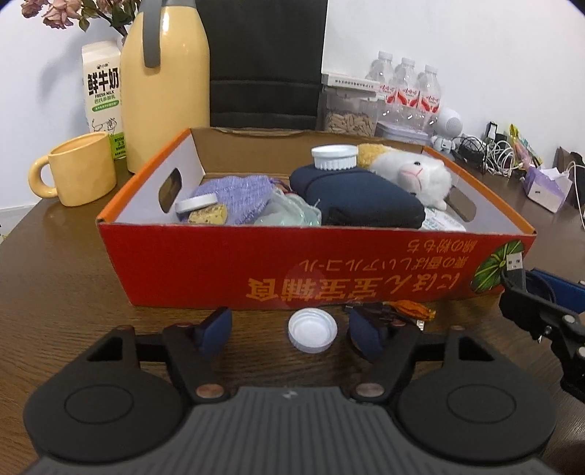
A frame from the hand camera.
From the milk carton @ (102, 87) to the small round tin @ (196, 202) it is 341mm.
In camera coordinates, the bench @ (66, 278) has a depth of 180mm.
From the viewpoint of this photo, the milk carton @ (102, 87) is 325mm away.
The camera sees the white ribbed jar @ (335, 157) at a depth of 219mm.
Judging by eye, the purple knitted pouch @ (241, 193) is 259mm from the camera.
Going straight from the yellow mug @ (80, 168) to the white bottle cap @ (312, 330) covers 325mm.
The small orange wrapper @ (411, 309) and the white plush animal @ (413, 175) differ in depth, and the closer of them is the small orange wrapper.
